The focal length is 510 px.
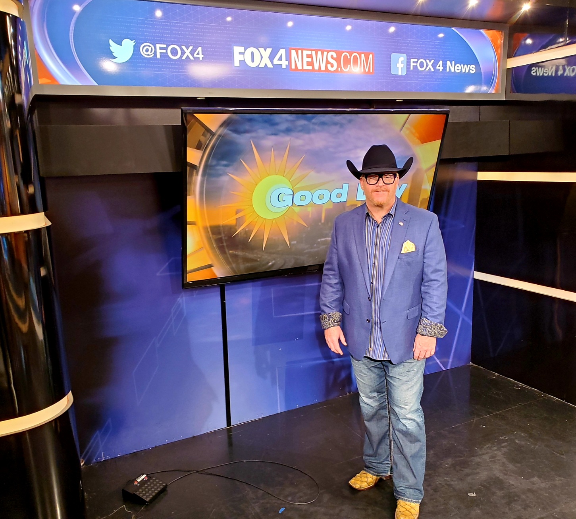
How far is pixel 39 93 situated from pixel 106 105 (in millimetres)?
348

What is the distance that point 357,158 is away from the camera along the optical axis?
3.26 metres

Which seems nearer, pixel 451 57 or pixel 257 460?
pixel 257 460

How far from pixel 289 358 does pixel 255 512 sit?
47.6 inches

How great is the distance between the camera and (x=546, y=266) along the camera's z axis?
3.80 metres

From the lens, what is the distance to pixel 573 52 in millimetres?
3467

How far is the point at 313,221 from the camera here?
331cm

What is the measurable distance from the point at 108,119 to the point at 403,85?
202cm

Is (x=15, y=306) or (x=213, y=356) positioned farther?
(x=213, y=356)

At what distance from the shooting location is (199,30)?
2932mm

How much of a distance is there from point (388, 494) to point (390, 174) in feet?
5.63

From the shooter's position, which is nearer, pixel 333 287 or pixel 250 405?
pixel 333 287

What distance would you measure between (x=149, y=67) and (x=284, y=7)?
3.02ft

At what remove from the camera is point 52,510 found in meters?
2.32

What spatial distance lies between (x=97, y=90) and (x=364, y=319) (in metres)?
1.85

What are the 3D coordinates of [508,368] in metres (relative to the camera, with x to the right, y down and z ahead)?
(1.80, 0.89, 4.19)

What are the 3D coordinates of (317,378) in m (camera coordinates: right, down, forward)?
(0.22, 0.89, 3.85)

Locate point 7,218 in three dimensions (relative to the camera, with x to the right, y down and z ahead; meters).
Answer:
(-1.10, -0.16, 2.01)

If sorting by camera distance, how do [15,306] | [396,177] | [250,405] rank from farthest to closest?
1. [250,405]
2. [396,177]
3. [15,306]

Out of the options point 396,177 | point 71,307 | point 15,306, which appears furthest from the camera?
point 71,307

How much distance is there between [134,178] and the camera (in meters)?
3.03

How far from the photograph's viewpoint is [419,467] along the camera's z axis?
2.57 meters

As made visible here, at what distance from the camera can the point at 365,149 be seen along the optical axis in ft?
10.7
